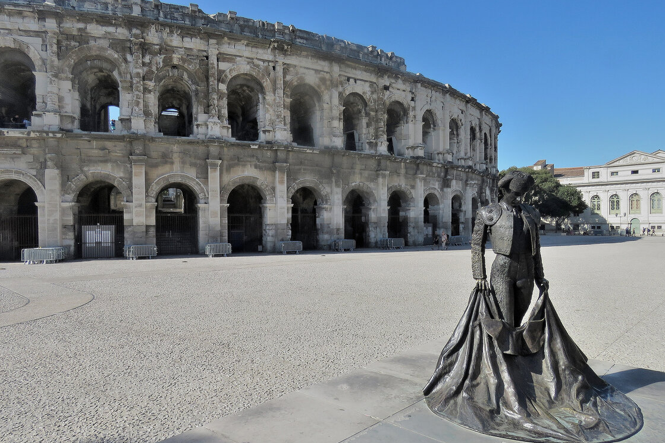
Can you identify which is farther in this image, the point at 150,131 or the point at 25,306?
the point at 150,131

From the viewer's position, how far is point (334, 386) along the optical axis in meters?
4.01

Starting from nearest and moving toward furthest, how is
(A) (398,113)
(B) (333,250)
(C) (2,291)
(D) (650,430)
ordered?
(D) (650,430) < (C) (2,291) < (B) (333,250) < (A) (398,113)

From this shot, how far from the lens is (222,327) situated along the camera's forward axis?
20.9ft

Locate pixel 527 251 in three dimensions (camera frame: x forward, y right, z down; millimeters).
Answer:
(3667, 1751, 273)

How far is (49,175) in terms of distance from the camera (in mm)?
17110

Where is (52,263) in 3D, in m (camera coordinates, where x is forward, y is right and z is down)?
(16.00, -11.33, 1.70)

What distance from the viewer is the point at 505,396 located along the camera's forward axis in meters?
3.29

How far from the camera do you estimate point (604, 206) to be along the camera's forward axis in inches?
2534

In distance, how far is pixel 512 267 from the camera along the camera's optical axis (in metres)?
3.69

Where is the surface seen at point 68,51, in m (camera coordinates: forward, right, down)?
(17.71, -11.72, -7.56)

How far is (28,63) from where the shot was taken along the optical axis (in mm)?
17758

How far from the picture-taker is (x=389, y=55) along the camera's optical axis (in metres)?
26.1

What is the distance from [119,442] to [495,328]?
124 inches

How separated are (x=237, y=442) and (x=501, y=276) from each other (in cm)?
264

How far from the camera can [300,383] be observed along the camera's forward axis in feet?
13.7

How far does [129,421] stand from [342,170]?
20258mm

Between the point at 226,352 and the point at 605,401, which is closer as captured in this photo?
the point at 605,401

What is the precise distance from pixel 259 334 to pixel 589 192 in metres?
73.8

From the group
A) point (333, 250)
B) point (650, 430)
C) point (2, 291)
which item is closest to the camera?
point (650, 430)

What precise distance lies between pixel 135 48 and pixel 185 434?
19719 mm

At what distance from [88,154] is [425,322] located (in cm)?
1727

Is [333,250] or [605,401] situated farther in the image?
[333,250]
